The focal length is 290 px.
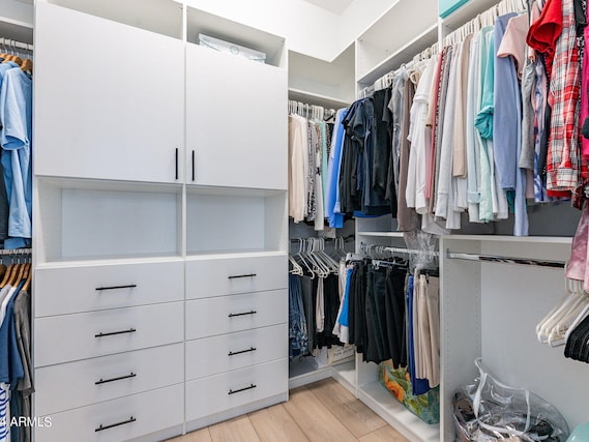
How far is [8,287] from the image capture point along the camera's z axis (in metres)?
1.33

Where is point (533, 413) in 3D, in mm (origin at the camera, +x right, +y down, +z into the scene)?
(1059, 852, 1226)

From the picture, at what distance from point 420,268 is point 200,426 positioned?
1.48 metres

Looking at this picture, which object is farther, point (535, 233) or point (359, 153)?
point (359, 153)

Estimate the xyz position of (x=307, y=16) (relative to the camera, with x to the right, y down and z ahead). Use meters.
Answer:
(0.11, -1.54, 2.17)

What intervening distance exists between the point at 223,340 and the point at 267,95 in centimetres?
150

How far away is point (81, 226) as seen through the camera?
1770mm

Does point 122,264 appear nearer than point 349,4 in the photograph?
Yes

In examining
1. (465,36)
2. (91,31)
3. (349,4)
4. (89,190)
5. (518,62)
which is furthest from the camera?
(349,4)

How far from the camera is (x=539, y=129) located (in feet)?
2.80

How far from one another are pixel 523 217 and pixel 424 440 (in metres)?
1.22

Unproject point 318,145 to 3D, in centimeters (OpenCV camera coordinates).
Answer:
(17, -53, 202)

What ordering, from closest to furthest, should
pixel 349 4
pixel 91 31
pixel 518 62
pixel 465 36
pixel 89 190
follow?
pixel 518 62 → pixel 465 36 → pixel 91 31 → pixel 89 190 → pixel 349 4

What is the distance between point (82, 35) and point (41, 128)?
489 millimetres

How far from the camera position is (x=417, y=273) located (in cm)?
141

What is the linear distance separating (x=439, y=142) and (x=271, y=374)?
1.60 metres

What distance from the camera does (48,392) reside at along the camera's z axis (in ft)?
4.37

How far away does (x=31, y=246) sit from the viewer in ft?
4.72

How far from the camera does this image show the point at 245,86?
69.9 inches

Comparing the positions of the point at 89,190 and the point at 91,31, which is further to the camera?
the point at 89,190

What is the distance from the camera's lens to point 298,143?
195cm

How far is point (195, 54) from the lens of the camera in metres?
1.65

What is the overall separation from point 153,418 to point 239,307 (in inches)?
26.2
